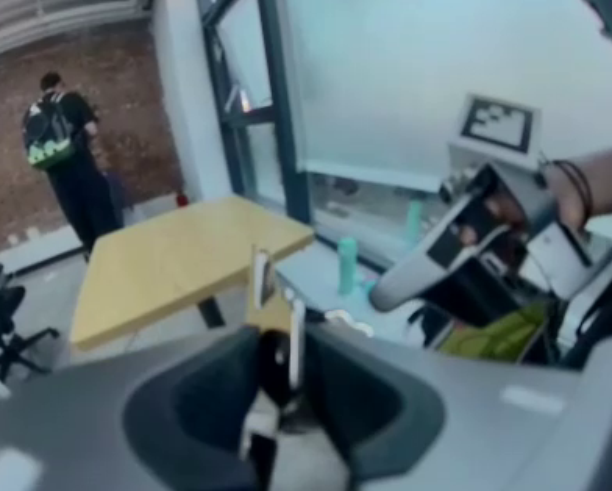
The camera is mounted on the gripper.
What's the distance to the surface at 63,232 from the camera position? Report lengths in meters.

around 1.95 m

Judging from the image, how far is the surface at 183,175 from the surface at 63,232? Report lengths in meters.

around 1.68 m

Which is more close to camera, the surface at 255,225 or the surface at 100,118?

the surface at 255,225

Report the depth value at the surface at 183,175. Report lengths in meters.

around 2.72 m

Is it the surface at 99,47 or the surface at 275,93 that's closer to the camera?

the surface at 275,93

